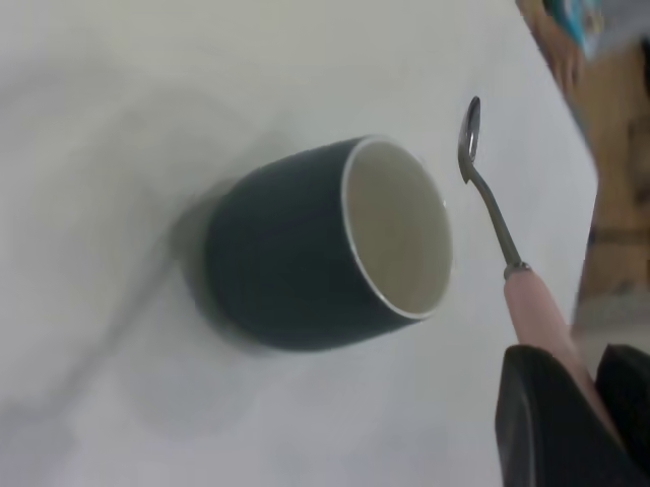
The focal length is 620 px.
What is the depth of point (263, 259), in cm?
26.5
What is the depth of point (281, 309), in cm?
27.0
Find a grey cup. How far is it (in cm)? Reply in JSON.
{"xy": [295, 250], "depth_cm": 25.5}
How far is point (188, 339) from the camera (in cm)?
28.5
